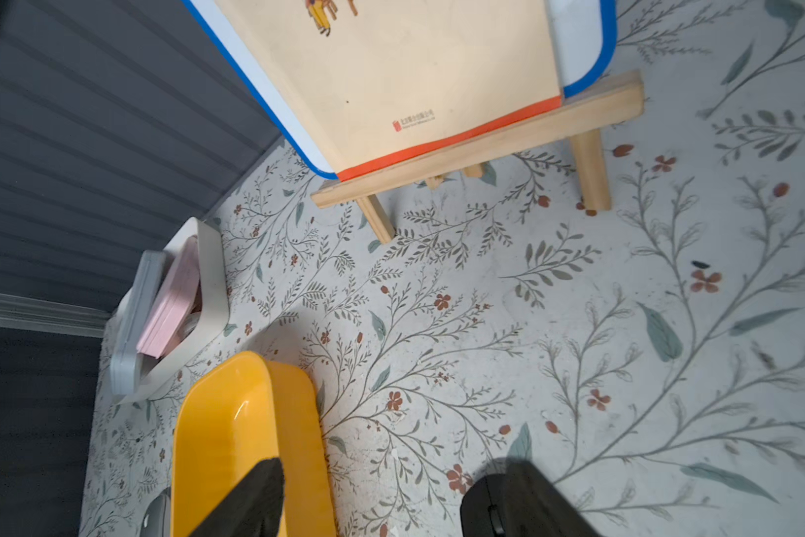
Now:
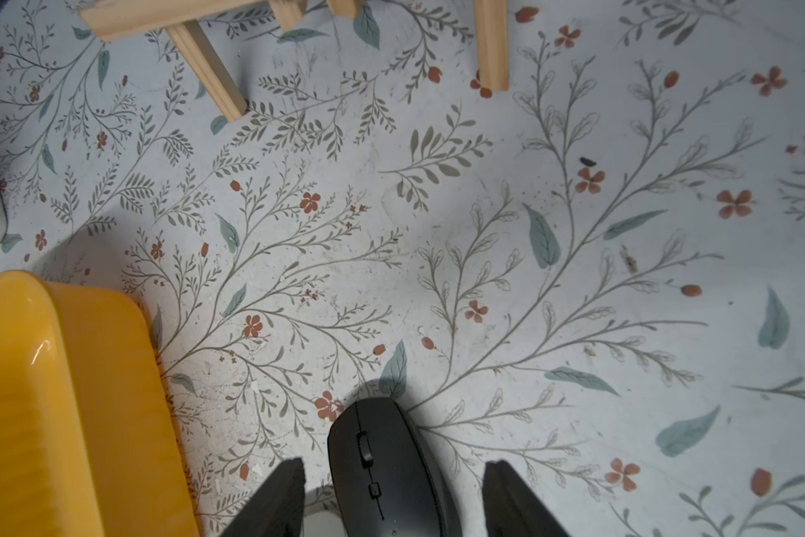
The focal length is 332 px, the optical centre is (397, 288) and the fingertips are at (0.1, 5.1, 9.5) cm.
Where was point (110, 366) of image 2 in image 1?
[295, 424]
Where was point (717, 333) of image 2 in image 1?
out of view
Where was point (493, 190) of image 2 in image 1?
[606, 291]
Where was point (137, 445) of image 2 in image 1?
[307, 492]
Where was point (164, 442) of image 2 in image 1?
[323, 494]
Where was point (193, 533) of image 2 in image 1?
out of view
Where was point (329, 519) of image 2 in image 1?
out of view
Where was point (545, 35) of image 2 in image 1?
[642, 164]
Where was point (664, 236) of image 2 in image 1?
[802, 333]
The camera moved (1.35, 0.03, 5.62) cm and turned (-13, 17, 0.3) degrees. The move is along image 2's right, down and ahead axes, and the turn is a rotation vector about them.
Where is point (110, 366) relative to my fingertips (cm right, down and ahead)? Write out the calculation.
Match in image 1: (295, 424)
Lens distortion: small
With the camera's turn undone = (295, 424) rotated by (13, -17, -0.3) degrees = (185, 356)
Shift in x = 185 - 110 = 75 px
Pixels from centre = 185 - 397 = -212 px
Depth = (focal length · move right - pixels from centre · move ahead) / shift = (332 · 1.35 - (-212) · 5.62) / 75 = (448.2 - (-1191.44)) / 75 = 1639.64 / 75 = 21.9 cm
Right of the camera ≈ -18.9 cm
Down from the camera ≈ 4.8 cm
From the fingertips = (right, down, depth) - fingertips = (-18.9, 4.8, 21.9) - (0.1, 5.1, 9.5) = (-19.0, -0.3, 12.4) cm
Between the fingers? no
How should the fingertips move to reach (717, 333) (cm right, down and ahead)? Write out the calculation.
Match in image 1: out of view, so can't triangulate
Depth ≈ 16.4 cm
Right of the camera ≈ 15.9 cm
Down from the camera ≈ 2.1 cm
From the fingertips = (right, down, depth) - fingertips = (15.9, 2.1, 16.4) - (0.1, 5.1, 9.5) = (15.8, -3.0, 6.9) cm
Between the fingers? no
